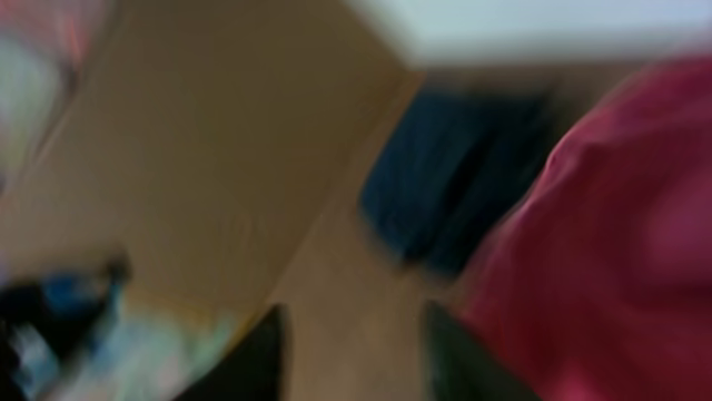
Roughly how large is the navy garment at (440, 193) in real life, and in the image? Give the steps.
Physical size ≈ 24.4 cm
Edges: (402, 258), (499, 97)
Apparent size = √((499 − 402)² + (258 − 97)²) = 188 px
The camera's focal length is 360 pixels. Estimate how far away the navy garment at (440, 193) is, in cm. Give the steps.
Depth = focal length × physical size / apparent size = 360 × 24.4 / 188 = 46.7 cm
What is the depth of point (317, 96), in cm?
78.7
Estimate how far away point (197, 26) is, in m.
0.661
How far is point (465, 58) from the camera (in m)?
0.712
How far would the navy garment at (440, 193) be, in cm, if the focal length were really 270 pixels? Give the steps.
Depth = focal length × physical size / apparent size = 270 × 24.4 / 188 = 35.0 cm
